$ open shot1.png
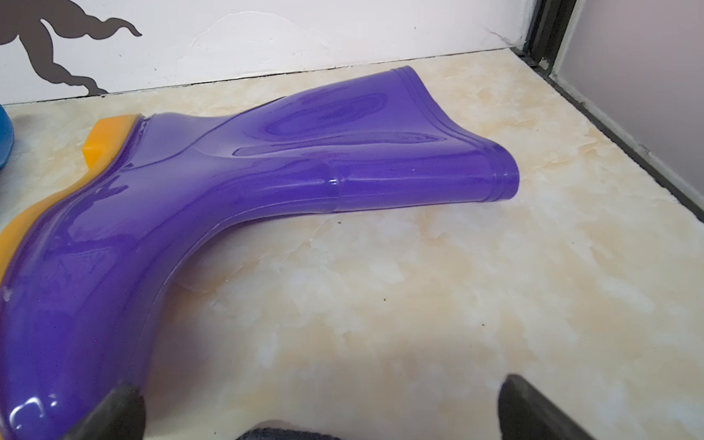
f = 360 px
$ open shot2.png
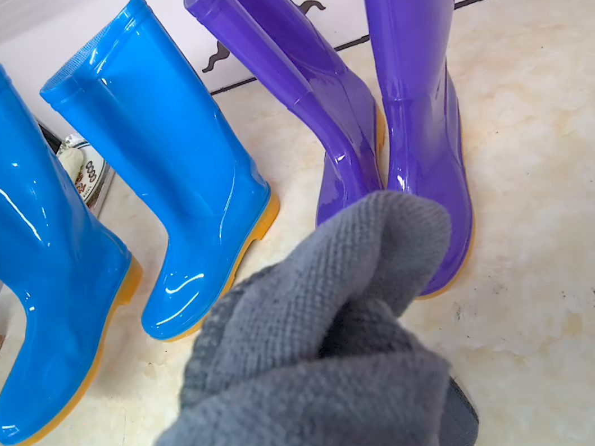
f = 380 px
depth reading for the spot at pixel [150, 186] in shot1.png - 18.9 cm
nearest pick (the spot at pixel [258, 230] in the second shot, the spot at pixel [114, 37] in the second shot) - the spot at pixel [114, 37] in the second shot
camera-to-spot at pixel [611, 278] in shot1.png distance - 22.8 cm
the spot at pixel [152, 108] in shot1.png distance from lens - 38.3 cm
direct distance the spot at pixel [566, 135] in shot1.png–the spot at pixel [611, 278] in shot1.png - 14.4 cm
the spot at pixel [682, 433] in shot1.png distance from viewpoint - 17.5 cm
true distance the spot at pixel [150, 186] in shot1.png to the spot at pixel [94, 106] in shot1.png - 29.7 cm
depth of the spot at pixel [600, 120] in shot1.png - 41.6 cm
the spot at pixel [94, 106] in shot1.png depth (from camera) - 39.1 cm
